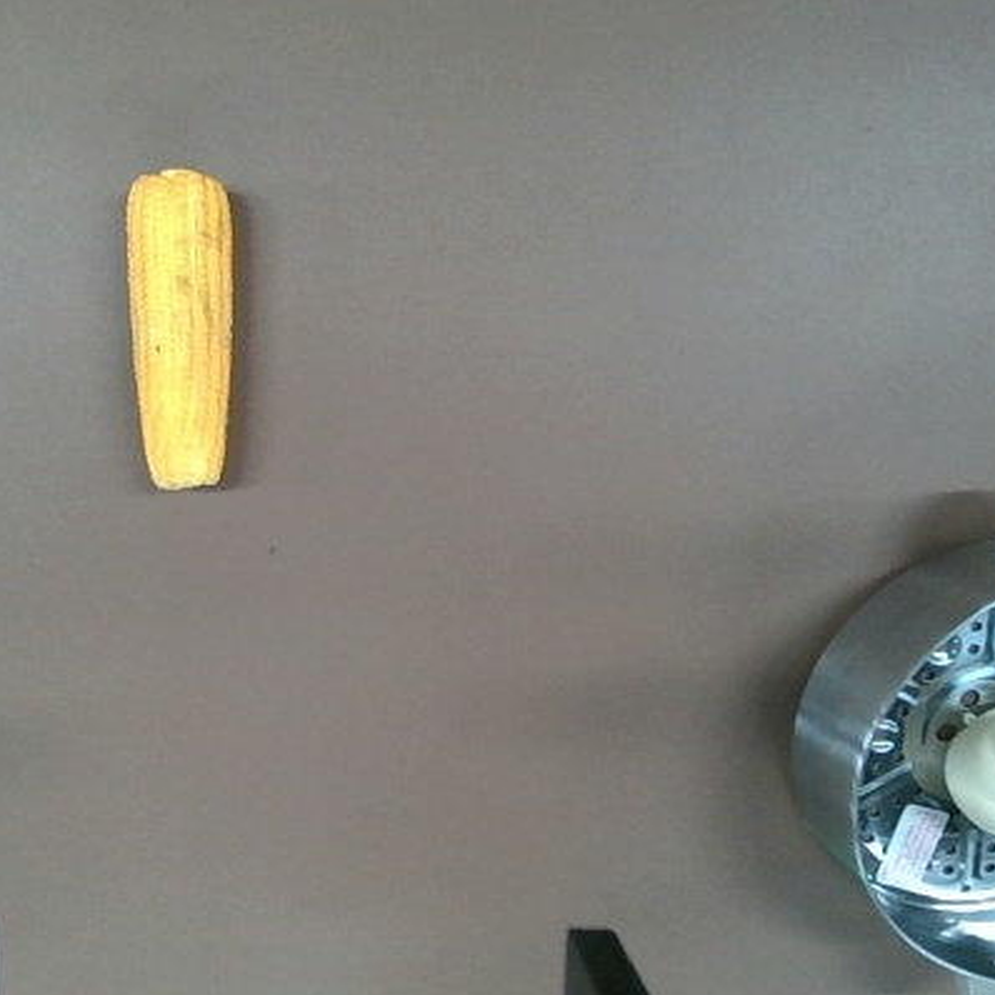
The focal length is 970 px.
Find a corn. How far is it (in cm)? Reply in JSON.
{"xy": [178, 208], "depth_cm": 46.4}
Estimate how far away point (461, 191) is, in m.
0.500
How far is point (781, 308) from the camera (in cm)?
51.3
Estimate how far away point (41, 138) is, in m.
0.495
